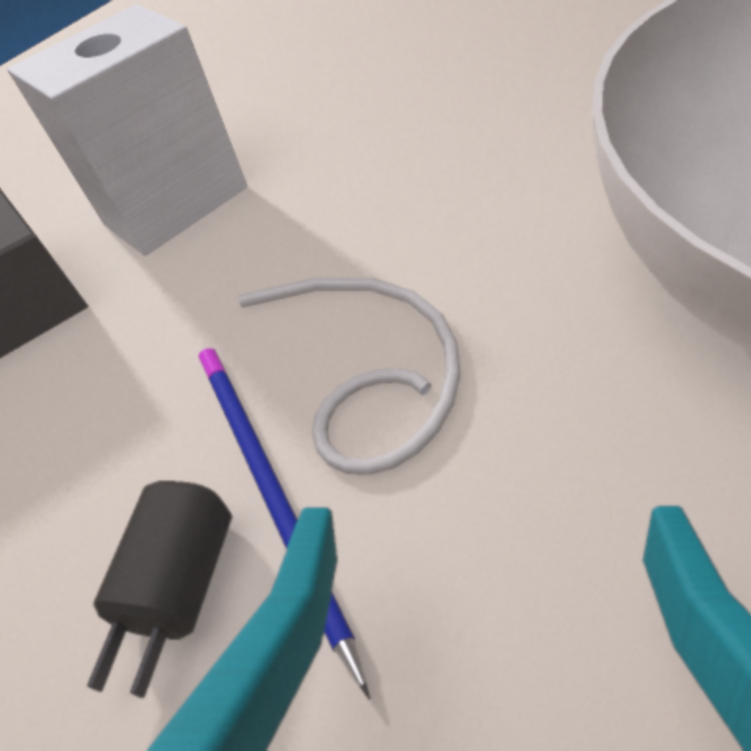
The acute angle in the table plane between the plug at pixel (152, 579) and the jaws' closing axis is 82°.
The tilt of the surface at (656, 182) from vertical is 43°.
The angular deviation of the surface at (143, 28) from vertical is 90°.
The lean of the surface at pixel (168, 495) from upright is 90°.
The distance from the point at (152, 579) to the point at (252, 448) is 2.3 inches.
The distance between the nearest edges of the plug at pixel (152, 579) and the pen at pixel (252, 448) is 0.4 inches.
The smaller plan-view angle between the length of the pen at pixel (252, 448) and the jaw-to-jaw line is 60°.
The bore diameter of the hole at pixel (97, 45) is 0.7 inches.
